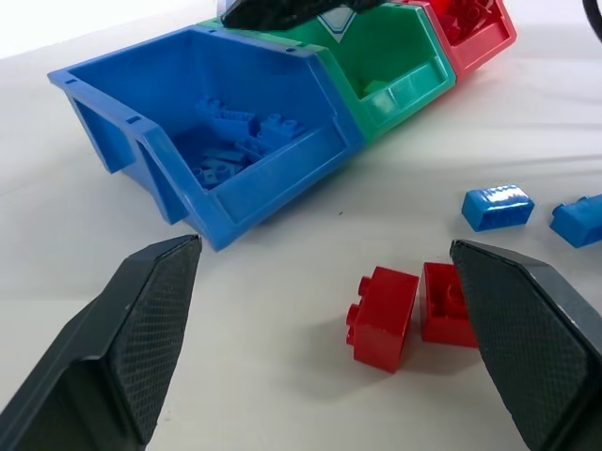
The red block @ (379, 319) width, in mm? My estimate is 27 mm.
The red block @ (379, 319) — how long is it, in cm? I make the red block @ (379, 319) about 4.3 cm.
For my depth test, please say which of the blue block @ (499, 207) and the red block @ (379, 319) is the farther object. Looks like the blue block.
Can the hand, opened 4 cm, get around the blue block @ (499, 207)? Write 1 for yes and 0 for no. 1
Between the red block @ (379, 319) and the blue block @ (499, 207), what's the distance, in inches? Estimated: 4.6 in.
